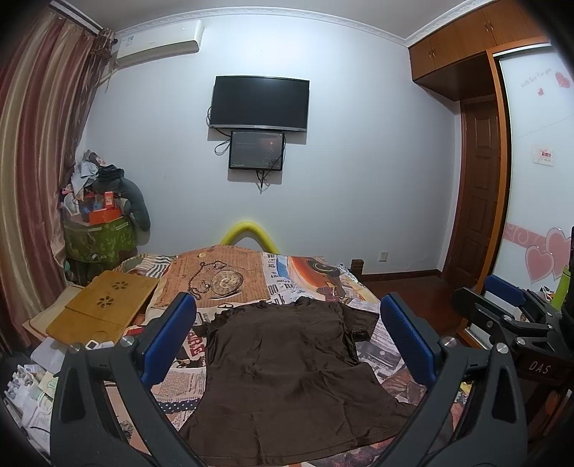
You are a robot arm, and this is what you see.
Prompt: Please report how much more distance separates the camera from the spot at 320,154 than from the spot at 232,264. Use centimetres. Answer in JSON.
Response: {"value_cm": 72}

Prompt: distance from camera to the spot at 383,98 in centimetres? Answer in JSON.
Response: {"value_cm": 160}

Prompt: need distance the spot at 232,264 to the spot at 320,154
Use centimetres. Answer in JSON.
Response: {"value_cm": 116}

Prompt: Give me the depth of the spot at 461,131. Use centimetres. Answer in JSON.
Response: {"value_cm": 166}

